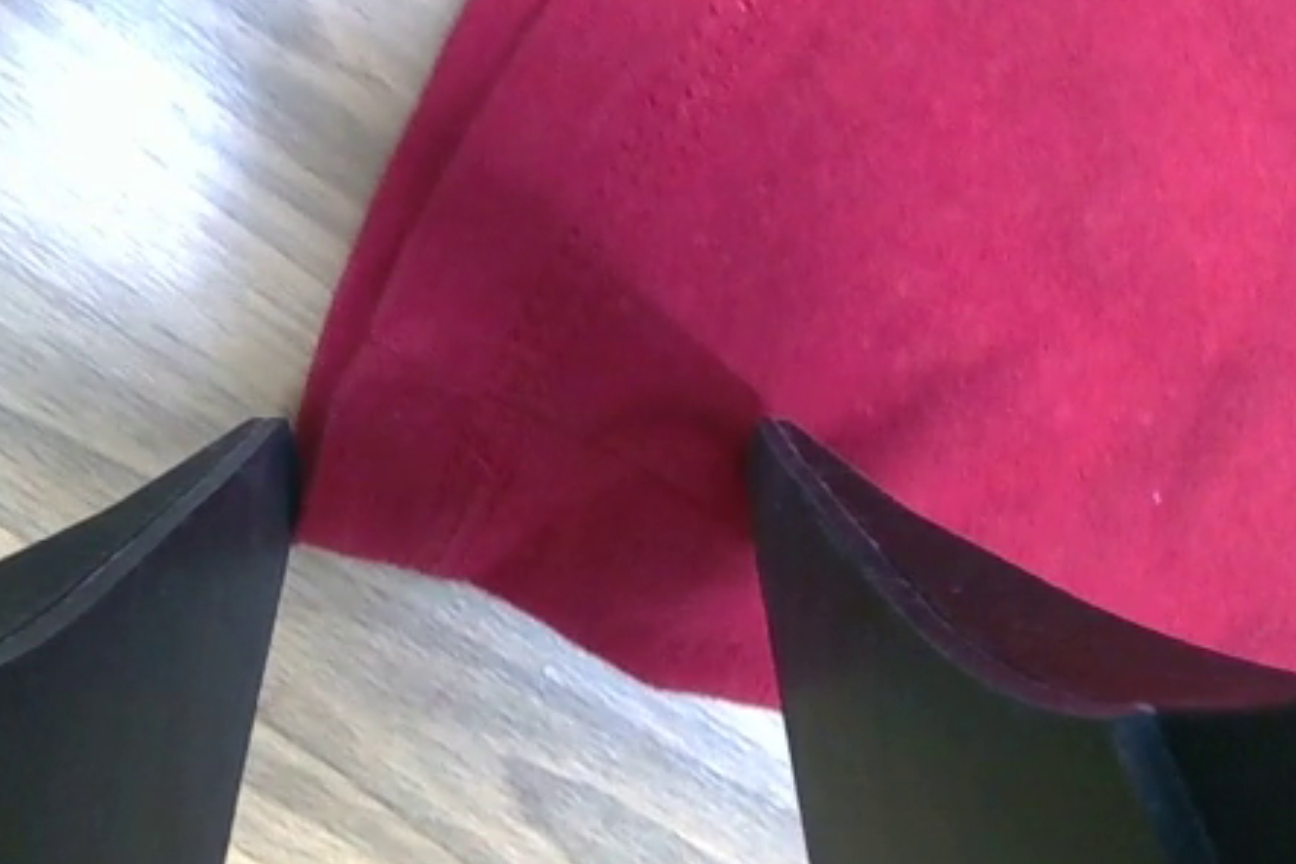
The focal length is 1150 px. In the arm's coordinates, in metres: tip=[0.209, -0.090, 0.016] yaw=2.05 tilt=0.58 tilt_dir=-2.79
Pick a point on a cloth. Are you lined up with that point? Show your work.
Cloth: at (961, 77)
Spot straight below the gripper: (514, 432)
Error right in the picture ≈ 0.058 m
Error up in the picture ≈ 0.047 m
Picture right, in the arm's axes = (cos(yaw), sin(yaw)) = (cos(2.05), sin(2.05)) = (-0.461, 0.887)
Picture up, in the arm's axes = (-sin(yaw), cos(yaw)) = (-0.887, -0.461)
Move = error right * picture right + error up * picture up = 0.058 * (-0.461, 0.887) + 0.047 * (-0.887, -0.461) = (-0.068, 0.030) m
Target = tip + move = (0.209, -0.090) + (-0.068, 0.030) = (0.141, -0.060) m
Distance to move = sqrt((-0.068)^2 + 0.030^2) = 0.074 m
Lined up (within 0.02 m)? 0.074 >= 0.02, so no
